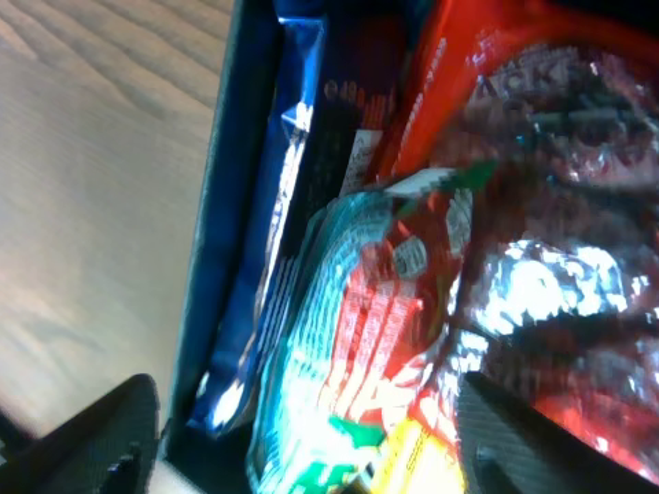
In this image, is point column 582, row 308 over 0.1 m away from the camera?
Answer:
No
